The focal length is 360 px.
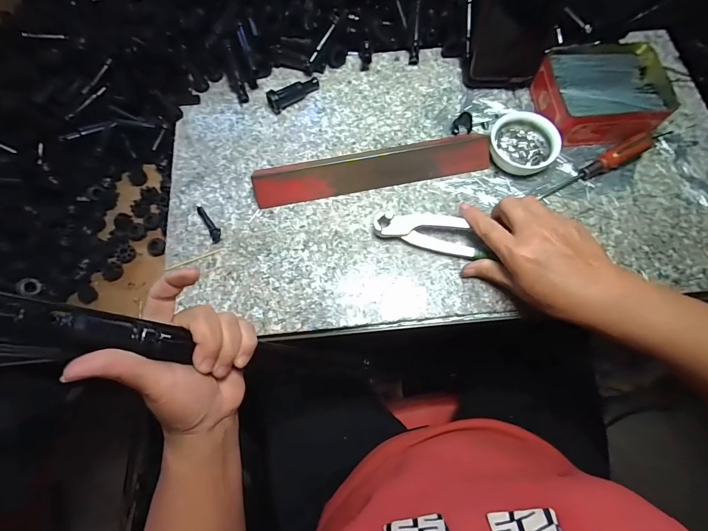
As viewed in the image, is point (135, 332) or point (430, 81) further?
point (430, 81)

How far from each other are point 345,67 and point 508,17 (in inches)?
7.72

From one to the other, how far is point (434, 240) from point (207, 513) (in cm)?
30.8

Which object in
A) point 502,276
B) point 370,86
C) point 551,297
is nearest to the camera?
point 551,297

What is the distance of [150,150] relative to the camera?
0.431 meters

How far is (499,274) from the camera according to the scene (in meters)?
0.339

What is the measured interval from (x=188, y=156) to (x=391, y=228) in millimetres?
254

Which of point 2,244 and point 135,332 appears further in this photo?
point 2,244

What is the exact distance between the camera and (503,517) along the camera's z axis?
0.234m

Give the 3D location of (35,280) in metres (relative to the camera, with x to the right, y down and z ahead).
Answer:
(-0.328, 0.016, 0.367)

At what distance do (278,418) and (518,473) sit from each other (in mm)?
308

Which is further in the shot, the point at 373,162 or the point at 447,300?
the point at 373,162

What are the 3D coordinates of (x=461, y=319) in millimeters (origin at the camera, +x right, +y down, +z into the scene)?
(106, 53, 352)

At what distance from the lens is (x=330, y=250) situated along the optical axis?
1.230 feet

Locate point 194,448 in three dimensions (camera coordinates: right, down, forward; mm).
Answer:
(-117, 135, 262)

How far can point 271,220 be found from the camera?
388mm

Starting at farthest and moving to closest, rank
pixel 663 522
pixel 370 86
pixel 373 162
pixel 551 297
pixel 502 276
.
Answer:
1. pixel 370 86
2. pixel 373 162
3. pixel 502 276
4. pixel 551 297
5. pixel 663 522

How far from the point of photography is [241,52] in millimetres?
430

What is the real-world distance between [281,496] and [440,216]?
1.313 feet

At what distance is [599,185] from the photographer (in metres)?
0.399

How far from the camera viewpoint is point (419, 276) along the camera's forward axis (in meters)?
0.364

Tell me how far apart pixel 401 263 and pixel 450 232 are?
0.065 m

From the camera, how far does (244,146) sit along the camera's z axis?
1.383 ft
